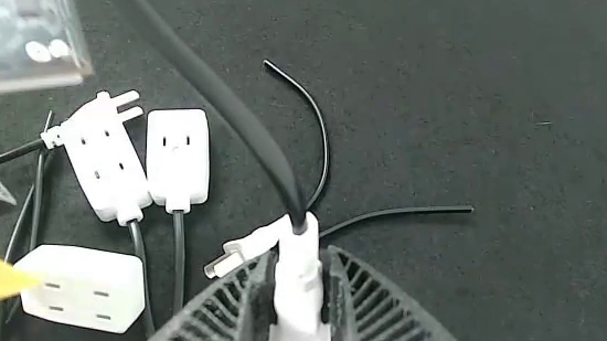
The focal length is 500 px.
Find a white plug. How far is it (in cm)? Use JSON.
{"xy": [91, 288], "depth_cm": 20.8}
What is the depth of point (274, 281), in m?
0.125
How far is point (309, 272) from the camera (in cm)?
12.3
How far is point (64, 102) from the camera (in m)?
0.283
